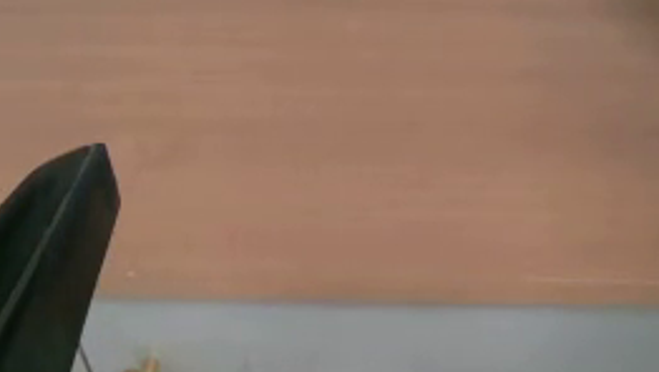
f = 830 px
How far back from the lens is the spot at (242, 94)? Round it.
around 20 inches
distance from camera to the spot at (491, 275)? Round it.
around 16 inches
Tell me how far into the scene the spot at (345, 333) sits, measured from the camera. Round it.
around 17 inches
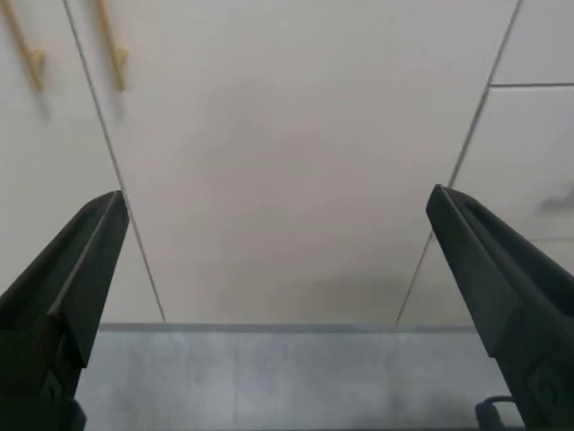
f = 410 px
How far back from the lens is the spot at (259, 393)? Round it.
around 31 inches
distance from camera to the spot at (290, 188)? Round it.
around 20 inches
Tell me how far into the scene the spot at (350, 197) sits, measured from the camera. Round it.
around 21 inches
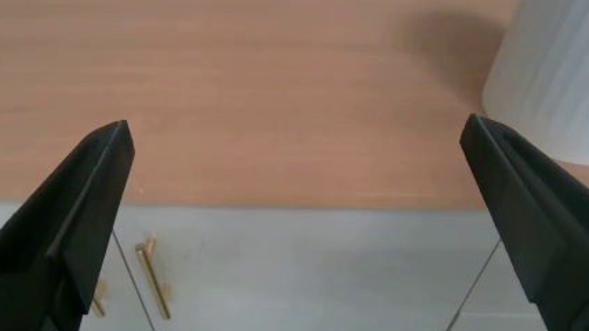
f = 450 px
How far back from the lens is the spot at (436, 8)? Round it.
around 27 inches
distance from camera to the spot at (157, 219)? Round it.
around 17 inches
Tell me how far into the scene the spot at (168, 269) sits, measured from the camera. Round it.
around 20 inches
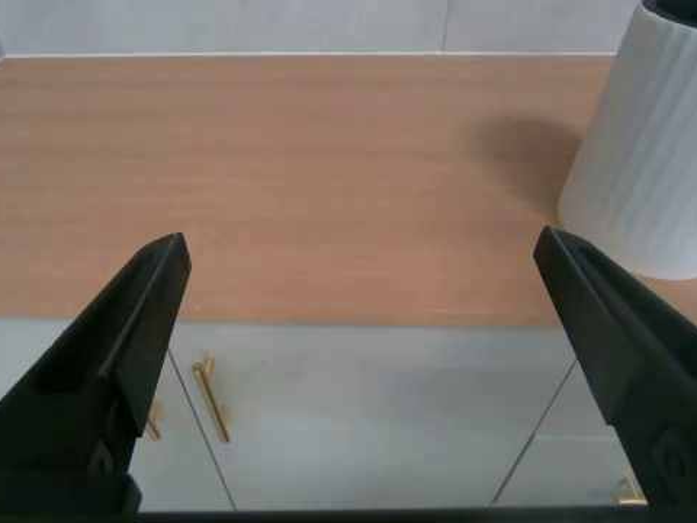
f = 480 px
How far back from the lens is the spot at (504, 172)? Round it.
around 22 inches
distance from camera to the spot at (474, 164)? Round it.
around 23 inches
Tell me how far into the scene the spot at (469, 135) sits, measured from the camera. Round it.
around 25 inches
